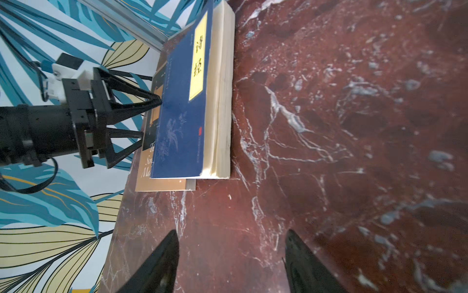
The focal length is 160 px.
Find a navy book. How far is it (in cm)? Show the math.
Position in the image: (178, 157)
Opposite edges: (175, 177), (198, 16)
Size in the image = √((198 - 175)² + (177 - 16)²) = 163 px
Actual size ≈ 18.4 cm
Depth = focal length × actual size / size in the image = 160 × 18.4 / 163 = 18.1 cm
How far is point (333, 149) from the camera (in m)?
0.11
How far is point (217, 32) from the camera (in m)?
0.18
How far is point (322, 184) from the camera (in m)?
0.11
